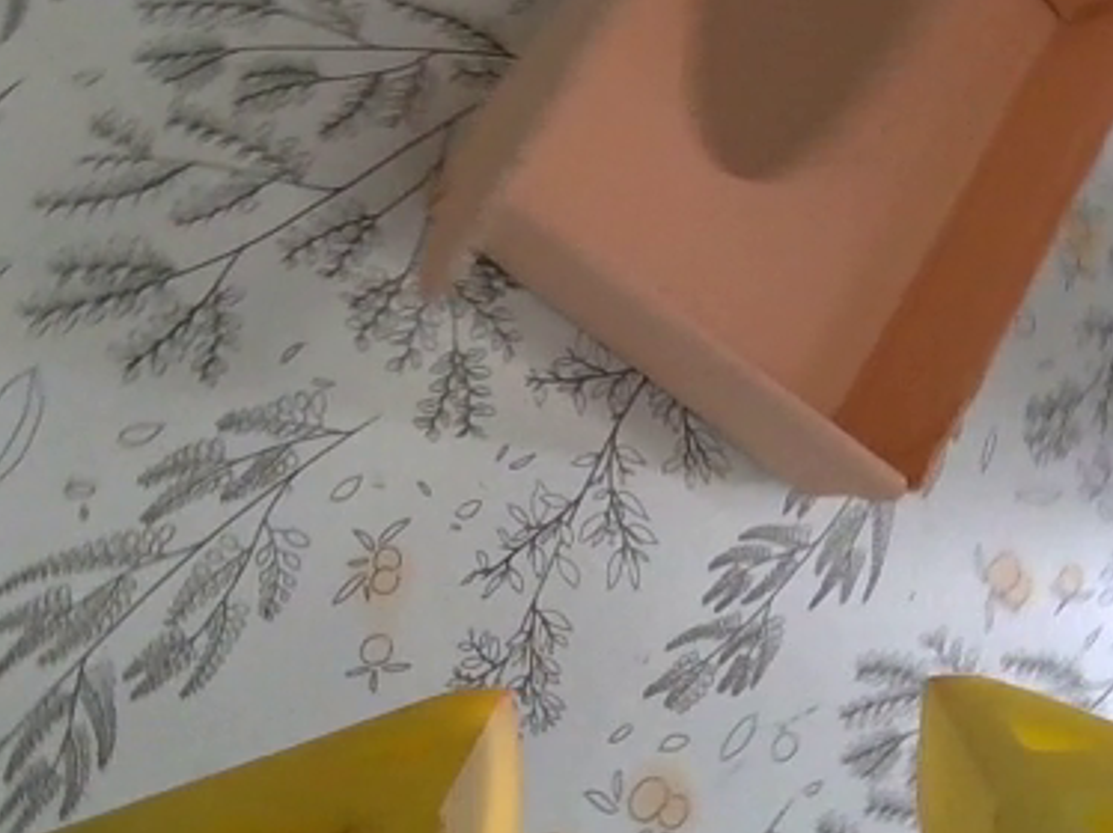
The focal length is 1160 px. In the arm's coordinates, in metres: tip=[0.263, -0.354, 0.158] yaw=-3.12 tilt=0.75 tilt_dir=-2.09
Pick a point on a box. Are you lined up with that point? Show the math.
Box: at (929, 227)
Going straight down, the gripper lands at: (400, 616)
Error right in the picture ≈ 0.121 m
Error up in the picture ≈ 0.085 m
Picture right, in the arm's axes = (cos(yaw), sin(yaw)) = (cos(-3.12), sin(-3.12)) = (-1.000, -0.022)
Picture up, in the arm's axes = (-sin(yaw), cos(yaw)) = (0.022, -1.000)
Move = error right · picture right + error up · picture up = 0.121 · (-1.000, -0.022) + 0.085 · (0.022, -1.000) = (-0.119, -0.088) m
Goal = tip + move = (0.263, -0.354) + (-0.119, -0.088) = (0.144, -0.442) m
Length of the move = √((-0.119)² + (-0.088)²) = 0.148 m
Lined up (within 0.02 m)? 0.148 ≥ 0.02, so no
